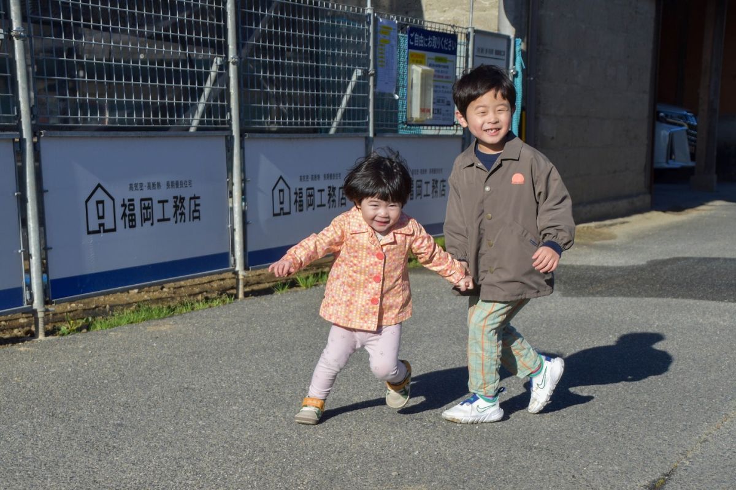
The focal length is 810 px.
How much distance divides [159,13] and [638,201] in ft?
28.4

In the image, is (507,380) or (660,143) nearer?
(507,380)

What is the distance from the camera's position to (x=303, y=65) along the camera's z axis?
6.83 m

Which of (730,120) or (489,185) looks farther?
(730,120)

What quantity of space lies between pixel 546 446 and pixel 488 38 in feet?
20.4

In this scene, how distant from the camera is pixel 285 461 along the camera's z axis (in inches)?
130

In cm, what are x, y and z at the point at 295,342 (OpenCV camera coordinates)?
(-46, 62, 516)

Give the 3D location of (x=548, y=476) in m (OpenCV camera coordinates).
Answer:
(0.71, 0.91, 3.18)

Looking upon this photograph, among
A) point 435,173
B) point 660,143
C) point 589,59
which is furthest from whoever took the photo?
point 660,143

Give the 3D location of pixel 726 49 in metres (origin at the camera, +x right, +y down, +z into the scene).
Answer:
(8.59, -4.68, 19.42)

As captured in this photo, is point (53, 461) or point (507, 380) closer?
point (53, 461)

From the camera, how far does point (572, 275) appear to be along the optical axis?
7.38 meters

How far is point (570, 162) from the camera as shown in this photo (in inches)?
409

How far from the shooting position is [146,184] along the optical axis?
5605 millimetres

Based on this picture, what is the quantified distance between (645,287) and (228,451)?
452cm

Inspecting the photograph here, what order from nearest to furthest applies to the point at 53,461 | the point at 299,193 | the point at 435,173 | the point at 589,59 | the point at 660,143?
the point at 53,461
the point at 299,193
the point at 435,173
the point at 589,59
the point at 660,143

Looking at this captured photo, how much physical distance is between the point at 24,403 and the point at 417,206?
4820 mm

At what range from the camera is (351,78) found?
7.36m

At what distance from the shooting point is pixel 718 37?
14.5 metres

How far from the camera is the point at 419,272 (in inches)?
297

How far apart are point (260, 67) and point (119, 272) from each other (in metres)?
2.02

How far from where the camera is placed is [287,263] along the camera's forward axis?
3.50 meters

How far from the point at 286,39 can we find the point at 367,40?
1.05 meters
